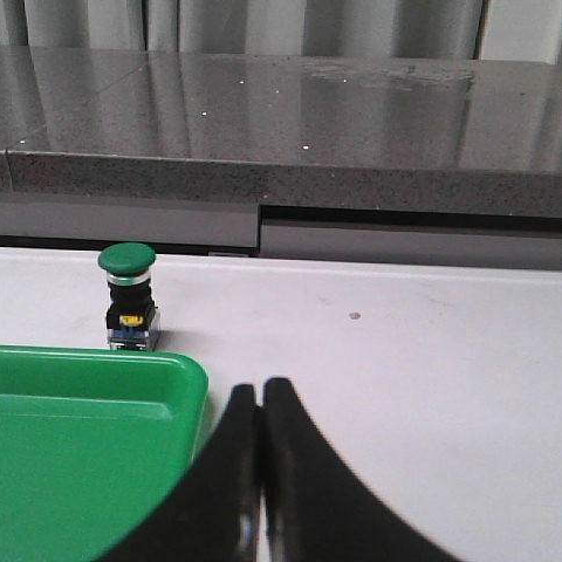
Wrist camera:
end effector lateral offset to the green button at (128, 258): Left 91 mm.
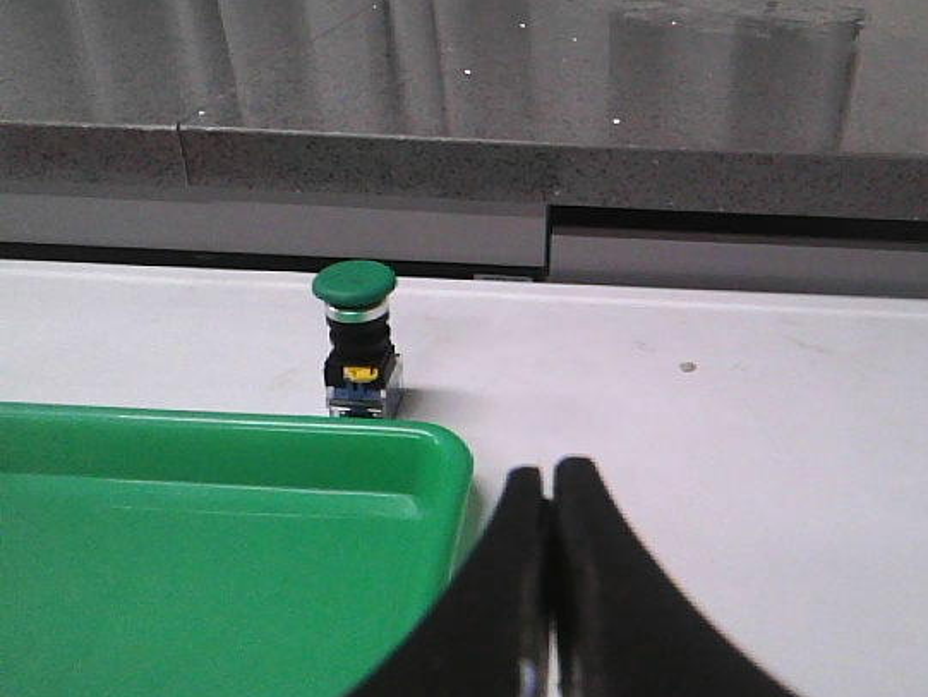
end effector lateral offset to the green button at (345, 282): Left 96 mm.
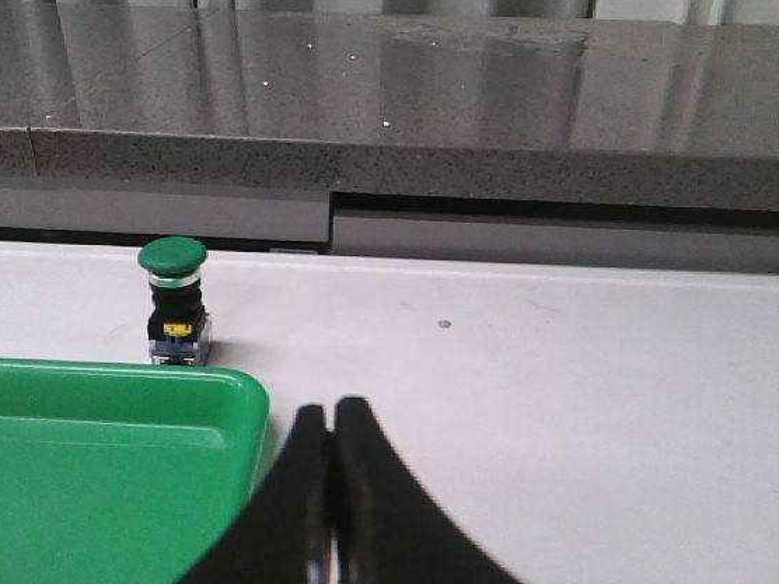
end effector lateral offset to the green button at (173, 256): Left 91 mm.
